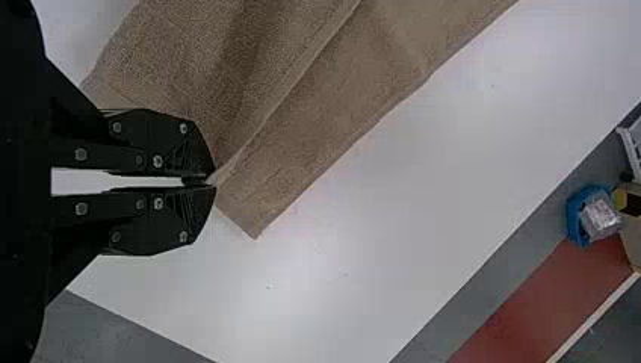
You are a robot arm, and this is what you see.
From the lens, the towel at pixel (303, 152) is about 303 mm away.
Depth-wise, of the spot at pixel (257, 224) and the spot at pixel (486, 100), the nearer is the spot at pixel (257, 224).
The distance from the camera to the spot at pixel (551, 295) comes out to 2008 mm.
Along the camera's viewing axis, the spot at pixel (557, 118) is 406 mm out.
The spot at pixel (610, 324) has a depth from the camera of 2396 mm.
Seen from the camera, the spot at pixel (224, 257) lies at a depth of 312 mm.
